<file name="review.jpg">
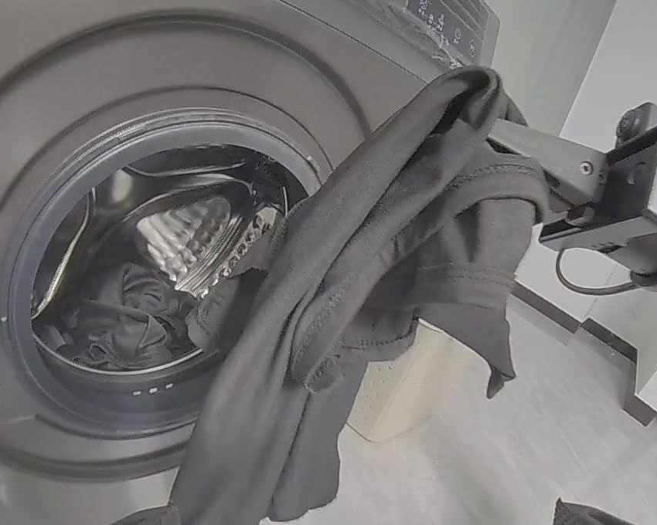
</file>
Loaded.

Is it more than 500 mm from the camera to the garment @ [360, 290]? No
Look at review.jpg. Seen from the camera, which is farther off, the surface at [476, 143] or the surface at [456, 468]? The surface at [456, 468]
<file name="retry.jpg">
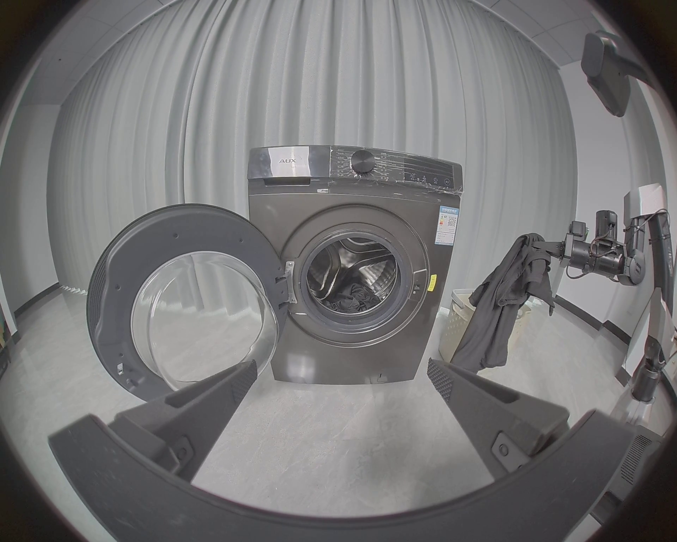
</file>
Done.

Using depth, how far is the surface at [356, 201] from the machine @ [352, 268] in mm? Approximately 411 mm
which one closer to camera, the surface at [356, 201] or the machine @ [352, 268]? The surface at [356, 201]
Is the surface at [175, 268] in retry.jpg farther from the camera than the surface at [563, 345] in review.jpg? No
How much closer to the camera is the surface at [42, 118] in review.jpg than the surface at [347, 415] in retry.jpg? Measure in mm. 357 mm
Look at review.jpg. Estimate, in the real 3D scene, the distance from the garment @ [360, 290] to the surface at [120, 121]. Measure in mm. Approximately 196 mm
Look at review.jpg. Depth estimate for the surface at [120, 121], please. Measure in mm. Approximately 247 mm
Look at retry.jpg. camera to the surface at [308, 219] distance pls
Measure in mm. Approximately 470 mm
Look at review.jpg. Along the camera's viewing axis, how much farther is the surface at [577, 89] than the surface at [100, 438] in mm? Approximately 1769 mm
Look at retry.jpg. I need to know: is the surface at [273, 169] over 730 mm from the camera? No
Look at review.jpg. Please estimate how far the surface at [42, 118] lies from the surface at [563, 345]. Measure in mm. Approximately 2408 mm
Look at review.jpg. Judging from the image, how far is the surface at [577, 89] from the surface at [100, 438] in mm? Approximately 2779 mm
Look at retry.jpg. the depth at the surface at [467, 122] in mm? Approximately 782 mm
